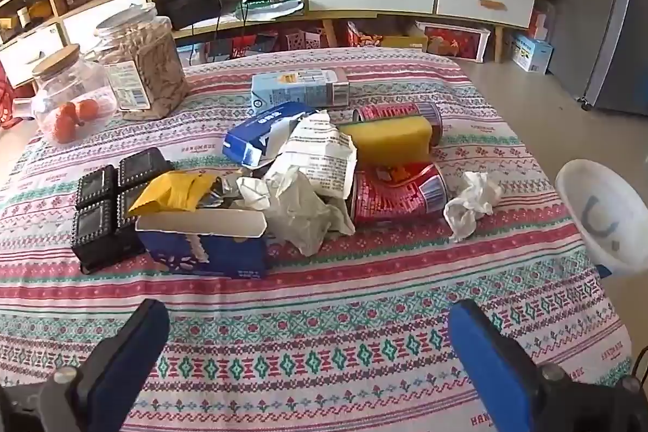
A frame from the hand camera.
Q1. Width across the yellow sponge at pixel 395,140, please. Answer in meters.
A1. 0.044 m.

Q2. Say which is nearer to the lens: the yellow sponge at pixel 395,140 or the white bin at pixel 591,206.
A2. The yellow sponge.

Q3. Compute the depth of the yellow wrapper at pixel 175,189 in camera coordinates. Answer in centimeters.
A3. 22.5 cm.

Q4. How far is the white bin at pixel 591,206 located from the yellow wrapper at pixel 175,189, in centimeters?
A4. 56.8 cm.

